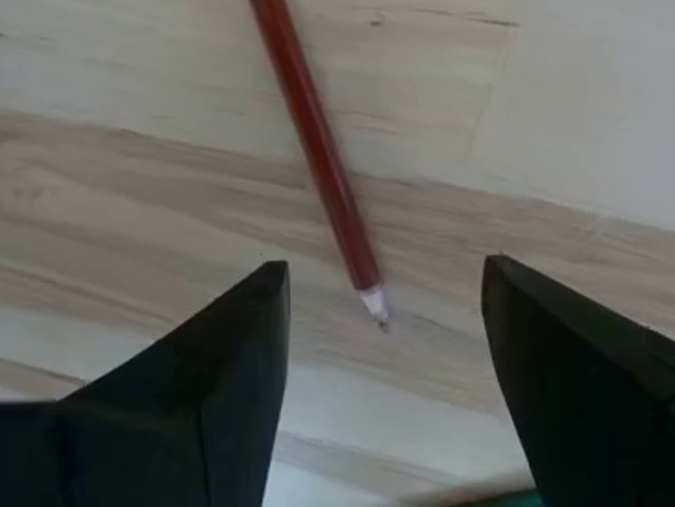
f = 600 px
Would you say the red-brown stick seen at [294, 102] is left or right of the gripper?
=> left
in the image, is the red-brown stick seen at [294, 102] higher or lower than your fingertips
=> higher
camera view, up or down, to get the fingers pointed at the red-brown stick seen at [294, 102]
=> up
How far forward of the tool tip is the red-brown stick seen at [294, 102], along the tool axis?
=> approximately 37 mm
